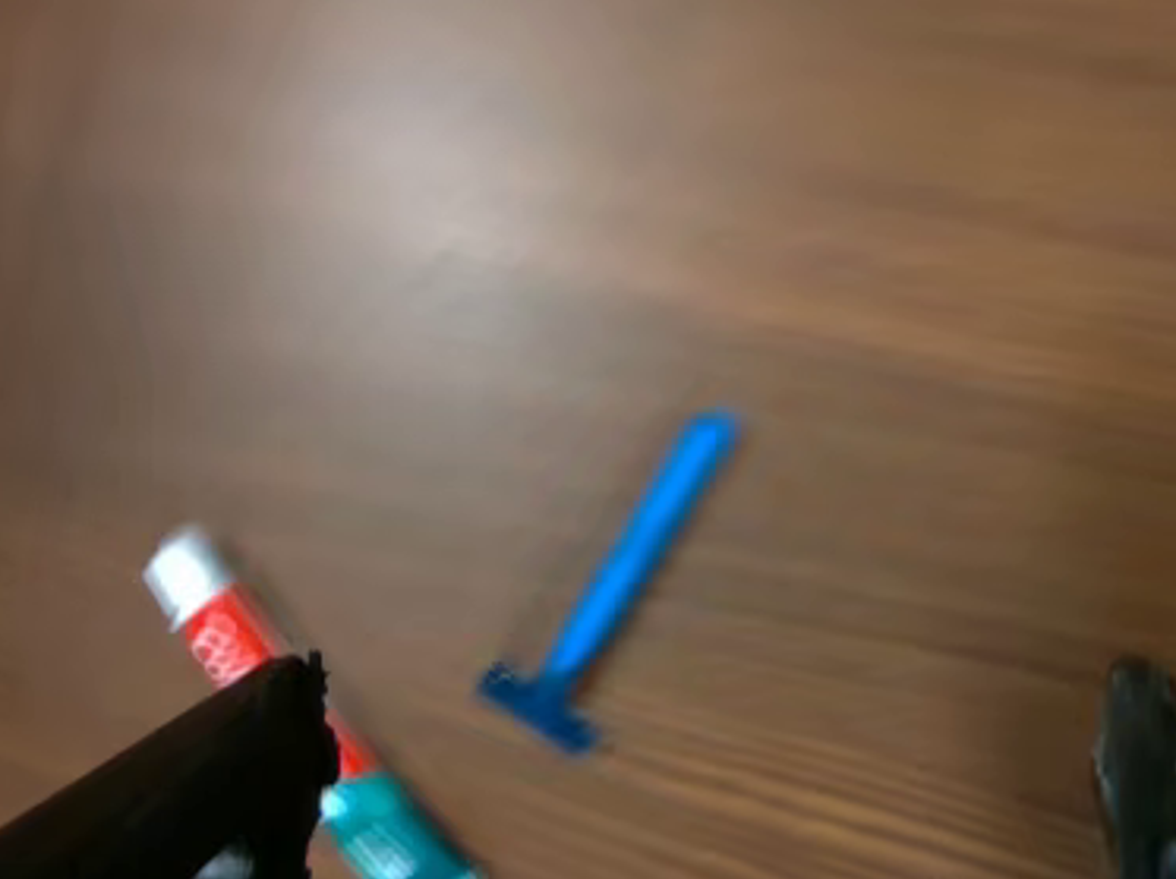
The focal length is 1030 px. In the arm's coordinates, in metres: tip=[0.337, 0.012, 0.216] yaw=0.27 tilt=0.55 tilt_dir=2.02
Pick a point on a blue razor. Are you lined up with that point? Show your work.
Blue razor: pixel (531, 694)
Where the gripper would land: (791, 517)
Gap right in the image ≈ -0.079 m
Gap up in the image ≈ -0.055 m
Image right, in the arm's axes = (cos(yaw), sin(yaw)) = (cos(0.27), sin(0.27)) = (0.964, 0.267)
Image up, in the arm's axes = (-sin(yaw), cos(yaw)) = (-0.267, 0.964)
Move = gap right × image right + gap up × image up = -0.079 × (0.964, 0.267) + (-0.055) × (-0.267, 0.964) = (-0.061, -0.074) m
Goal = tip + move = (0.337, 0.012) + (-0.061, -0.074) = (0.276, -0.062) m
Length of the move = √((-0.061)² + (-0.074)²) = 0.096 m
Lined up (within 0.02 m)? 0.096 ≥ 0.02, so no
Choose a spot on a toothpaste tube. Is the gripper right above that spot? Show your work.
Toothpaste tube: pixel (376, 804)
Where the gripper would land: (791, 517)
Gap right in the image ≈ -0.127 m
Gap up in the image ≈ -0.089 m
Image right, in the arm's axes = (cos(yaw), sin(yaw)) = (cos(0.27), sin(0.27)) = (0.964, 0.267)
Image up, in the arm's axes = (-sin(yaw), cos(yaw)) = (-0.267, 0.964)
Move = gap right × image right + gap up × image up = -0.127 × (0.964, 0.267) + (-0.089) × (-0.267, 0.964) = (-0.099, -0.120) m
Goal = tip + move = (0.337, 0.012) + (-0.099, -0.120) = (0.238, -0.108) m
Length of the move = √((-0.099)² + (-0.120)²) = 0.156 m
Lined up (within 0.02 m)? 0.156 ≥ 0.02, so no
